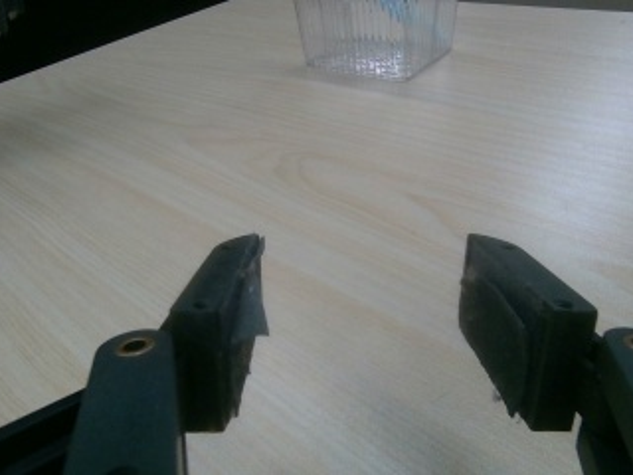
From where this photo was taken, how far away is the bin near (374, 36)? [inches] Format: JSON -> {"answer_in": 12.0}
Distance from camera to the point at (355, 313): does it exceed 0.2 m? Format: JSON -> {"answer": false}
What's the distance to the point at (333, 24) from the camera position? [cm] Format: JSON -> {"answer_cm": 32.0}
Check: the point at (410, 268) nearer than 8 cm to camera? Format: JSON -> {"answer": false}
